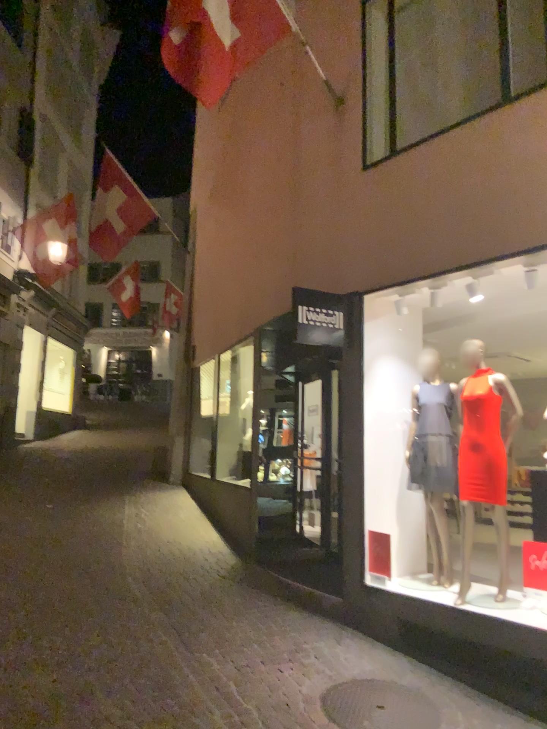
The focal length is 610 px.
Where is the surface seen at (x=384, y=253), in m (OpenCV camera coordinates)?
(0.93, -0.85, 4.99)

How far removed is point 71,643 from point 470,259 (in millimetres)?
3796

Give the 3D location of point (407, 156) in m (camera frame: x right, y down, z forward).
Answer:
(1.09, -1.62, 4.89)

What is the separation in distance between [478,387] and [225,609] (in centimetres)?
265

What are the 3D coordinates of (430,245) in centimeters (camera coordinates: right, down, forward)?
(121, -86, 463)

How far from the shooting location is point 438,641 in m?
4.19

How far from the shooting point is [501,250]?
164 inches

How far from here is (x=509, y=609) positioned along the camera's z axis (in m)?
3.94

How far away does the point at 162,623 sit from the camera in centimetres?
449

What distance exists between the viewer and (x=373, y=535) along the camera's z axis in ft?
15.9

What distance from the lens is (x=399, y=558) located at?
4902mm

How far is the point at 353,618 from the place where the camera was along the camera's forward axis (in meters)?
4.80

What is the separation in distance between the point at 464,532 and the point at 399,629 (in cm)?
86

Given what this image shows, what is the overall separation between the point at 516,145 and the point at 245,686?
392 cm

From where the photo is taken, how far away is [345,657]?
418cm

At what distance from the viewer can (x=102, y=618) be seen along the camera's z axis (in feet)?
14.7
